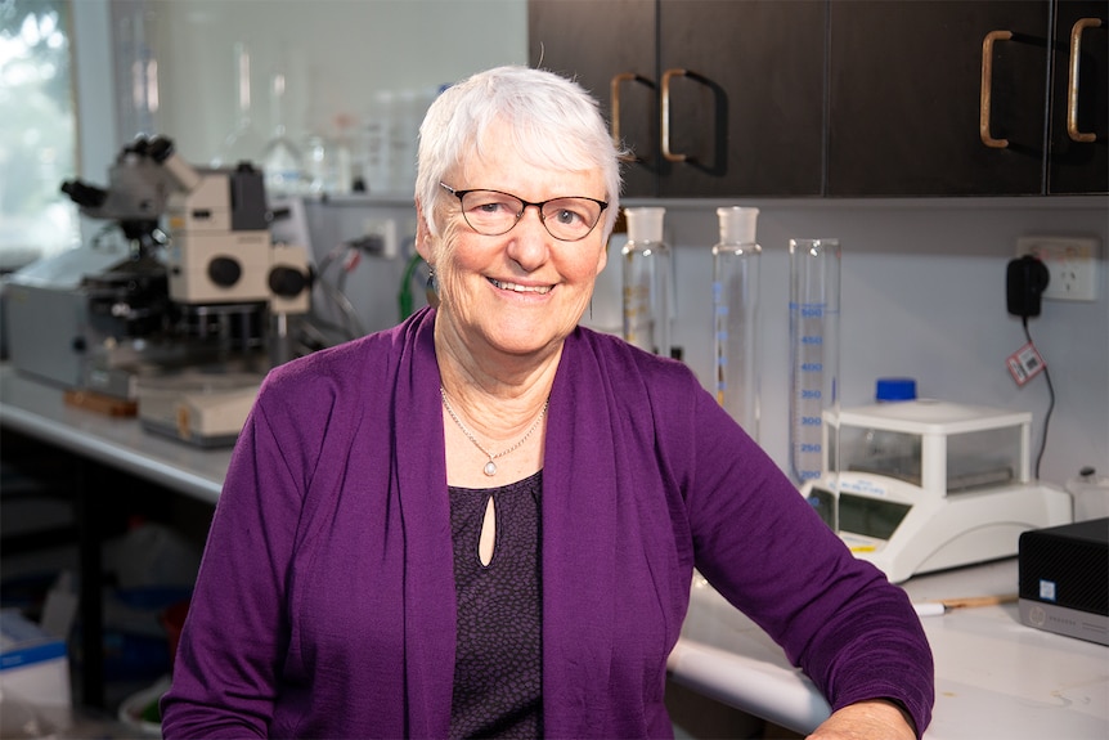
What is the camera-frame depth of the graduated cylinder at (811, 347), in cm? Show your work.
Edges: (815, 239), (815, 478)
Actual size across the view ≈ 34.1 cm
Size in the image = 478 − 239 = 239 px
Focal length ≈ 1200 px
Depth = focal length × actual size / size in the image = 1200 × 34.1 / 239 = 171.2 cm
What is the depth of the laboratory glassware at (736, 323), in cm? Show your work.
Edges: (739, 207), (736, 422)
Actual size across the view ≈ 32.2 cm
Size in the image = √((739 − 736)² + (422 − 207)²) = 215 px
Depth = focal length × actual size / size in the image = 1200 × 32.2 / 215 = 179.7 cm
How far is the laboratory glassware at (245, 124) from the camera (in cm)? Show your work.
Edges: (248, 44), (223, 166)
Actual size across the view ≈ 38.5 cm
Size in the image = √((248 − 223)² + (166 − 44)²) = 125 px
Depth = focal length × actual size / size in the image = 1200 × 38.5 / 125 = 369.6 cm
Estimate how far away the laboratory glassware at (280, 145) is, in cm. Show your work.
Edges: (272, 74), (299, 194)
Actual size across the view ≈ 35.4 cm
Size in the image = √((299 − 272)² + (194 − 74)²) = 123 px
Depth = focal length × actual size / size in the image = 1200 × 35.4 / 123 = 345.4 cm
